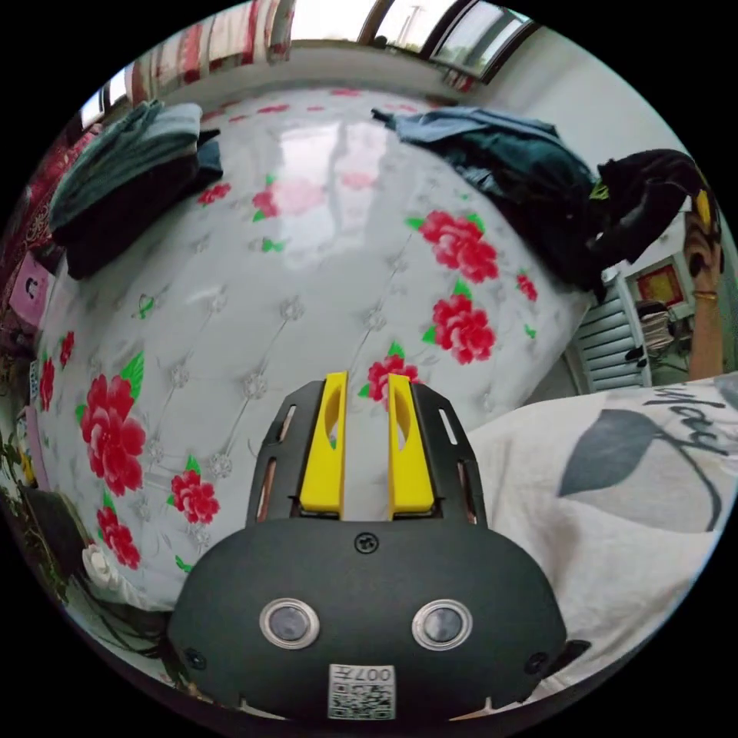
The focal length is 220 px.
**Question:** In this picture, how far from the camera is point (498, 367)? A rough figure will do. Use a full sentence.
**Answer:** Measured from the camera, point (498, 367) is 38 cm away.

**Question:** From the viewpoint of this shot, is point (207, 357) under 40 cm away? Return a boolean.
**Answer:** true

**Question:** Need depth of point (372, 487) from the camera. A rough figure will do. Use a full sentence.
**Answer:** In camera coordinates, point (372, 487) has a depth of 29 cm.

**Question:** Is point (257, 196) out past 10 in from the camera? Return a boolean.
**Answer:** true

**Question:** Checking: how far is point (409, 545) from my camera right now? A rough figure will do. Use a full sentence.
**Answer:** Looking through the camera, point (409, 545) is about 5 cm away.

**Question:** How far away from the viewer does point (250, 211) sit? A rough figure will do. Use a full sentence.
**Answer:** Seen from the camera, point (250, 211) lies at a depth of 32 cm.

